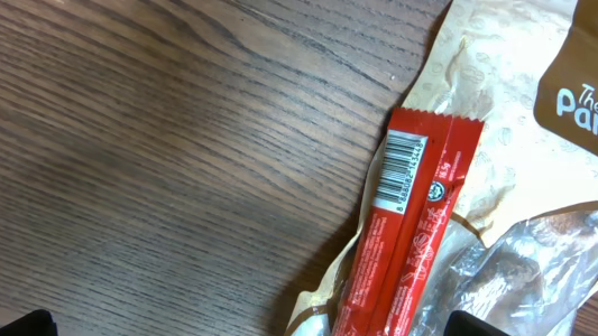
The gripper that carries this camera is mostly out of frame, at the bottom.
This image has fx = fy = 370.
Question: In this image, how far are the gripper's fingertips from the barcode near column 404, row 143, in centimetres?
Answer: 10.3 centimetres

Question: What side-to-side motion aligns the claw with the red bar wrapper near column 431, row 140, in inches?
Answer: right 2.9 inches

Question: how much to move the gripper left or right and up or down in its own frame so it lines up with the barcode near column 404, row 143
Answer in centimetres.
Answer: right 6.6 centimetres and up 2.8 centimetres

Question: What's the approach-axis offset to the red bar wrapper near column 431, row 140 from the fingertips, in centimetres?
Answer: 6.9 centimetres

